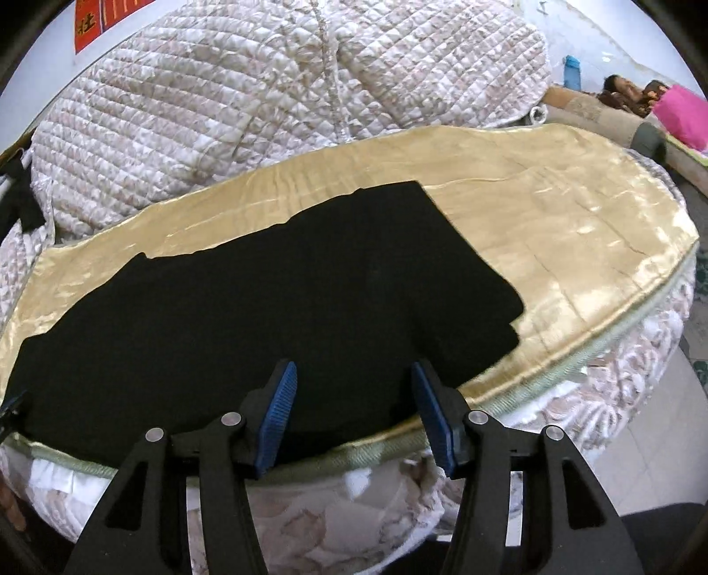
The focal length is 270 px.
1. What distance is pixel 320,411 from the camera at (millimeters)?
roughly 116 mm
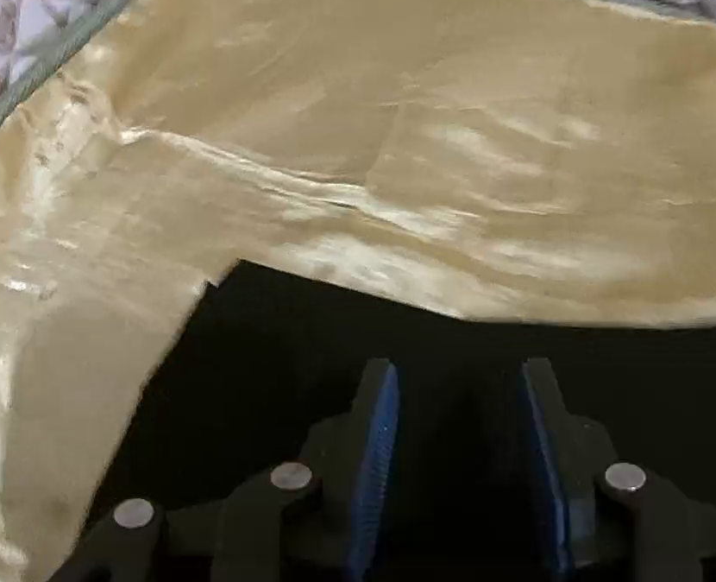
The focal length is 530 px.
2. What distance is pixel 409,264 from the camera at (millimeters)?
roughly 185 mm
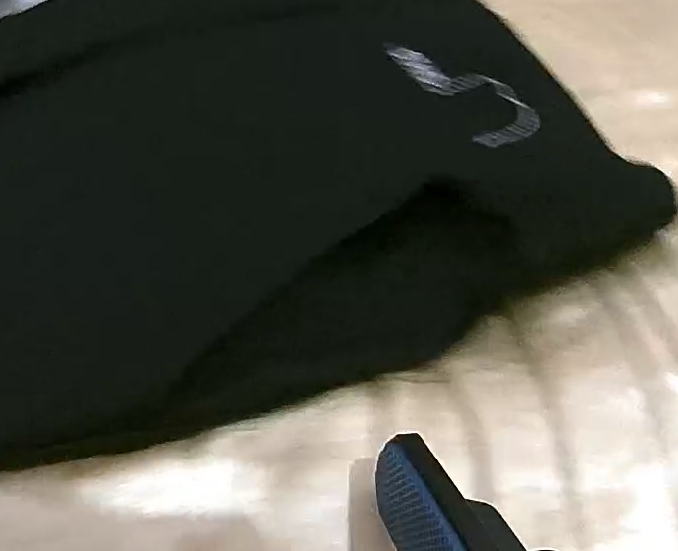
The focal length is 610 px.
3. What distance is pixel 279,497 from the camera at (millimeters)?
roughly 120 mm
